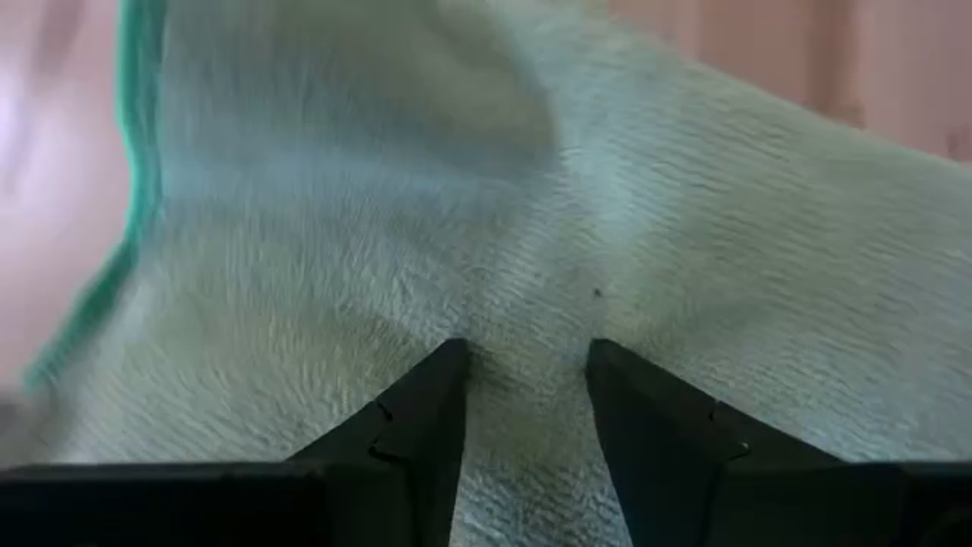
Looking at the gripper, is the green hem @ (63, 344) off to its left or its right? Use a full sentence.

To line up with the green hem @ (63, 344), the gripper must shift left.

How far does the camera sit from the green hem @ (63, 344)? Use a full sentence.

The distance between the camera and the green hem @ (63, 344) comes out to 0.120 m.

